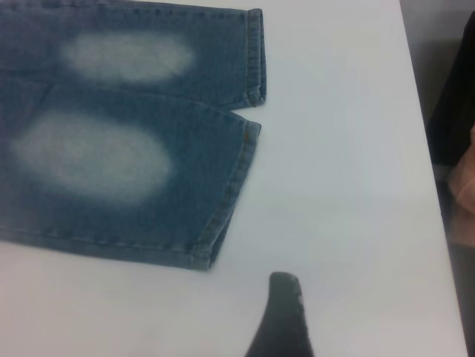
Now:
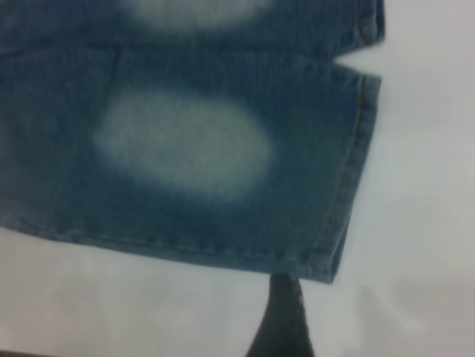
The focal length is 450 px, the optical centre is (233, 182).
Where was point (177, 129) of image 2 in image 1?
[90, 146]
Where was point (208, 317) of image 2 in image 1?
[92, 300]
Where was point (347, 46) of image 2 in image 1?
[238, 103]
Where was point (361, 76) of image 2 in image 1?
[246, 120]
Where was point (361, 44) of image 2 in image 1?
[248, 103]
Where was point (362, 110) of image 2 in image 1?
[246, 144]
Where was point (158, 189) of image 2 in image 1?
[64, 191]
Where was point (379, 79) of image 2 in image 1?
[260, 124]
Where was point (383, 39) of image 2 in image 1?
[264, 102]
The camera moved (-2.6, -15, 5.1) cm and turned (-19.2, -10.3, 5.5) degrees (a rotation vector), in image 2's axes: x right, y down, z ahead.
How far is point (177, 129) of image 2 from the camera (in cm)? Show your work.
In image 1: (90, 146)
Lens distortion: small
With the camera's turn undone = (90, 146) rotated by (19.2, 10.3, -5.5) degrees = (157, 0)
Shift in y = 0 - 129 = -129 px
Pixels from centre = 0 - 182 = -182 px
Depth = (focal length * move down - pixels from centre * move ahead) / shift = (450 * (-15) - (-182) * 5.1) / (-129) = (-6750 - (-928.2)) / (-129) = -5821.8 / (-129) = 45.1 cm
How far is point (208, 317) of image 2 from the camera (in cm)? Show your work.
In image 1: (92, 300)
Lens distortion: small
With the camera's turn undone = (92, 300) rotated by (19.2, 10.3, -5.5) degrees = (185, 153)
Shift in y = 153 - 317 = -164 px
Pixels from centre = 153 - 182 = -29 px
Depth = (focal length * move down - pixels from centre * move ahead) / shift = (450 * (-15) - (-29) * 5.1) / (-164) = (-6750 - (-147.9)) / (-164) = -6602.1 / (-164) = 40.3 cm
